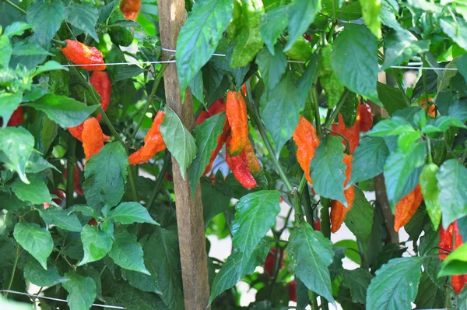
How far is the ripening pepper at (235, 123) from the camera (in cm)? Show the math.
Opposite edges: (233, 91), (238, 154)
True span ≈ 6.4 cm
Apparent span = √((238 − 233)² + (154 − 91)²) = 63 px
Focal length ≈ 1550 px
Depth = focal length × true span / apparent span = 1550 × 6.4 / 63 = 157.5 cm
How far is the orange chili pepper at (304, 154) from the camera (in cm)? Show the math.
Opposite edges: (299, 119), (312, 182)
True span ≈ 6.3 cm
Apparent span = √((312 − 299)² + (182 − 119)²) = 64 px
Depth = focal length × true span / apparent span = 1550 × 6.3 / 64 = 152.6 cm
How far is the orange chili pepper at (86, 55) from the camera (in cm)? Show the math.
Opposite edges: (61, 47), (105, 68)
True span ≈ 4.9 cm
Apparent span = √((105 − 61)² + (68 − 47)²) = 49 px
Depth = focal length × true span / apparent span = 1550 × 4.9 / 49 = 155.0 cm
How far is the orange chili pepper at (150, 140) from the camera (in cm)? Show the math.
Opposite edges: (163, 111), (129, 164)
True span ≈ 6.4 cm
Apparent span = √((163 − 129)² + (164 − 111)²) = 63 px
Depth = focal length × true span / apparent span = 1550 × 6.4 / 63 = 157.5 cm
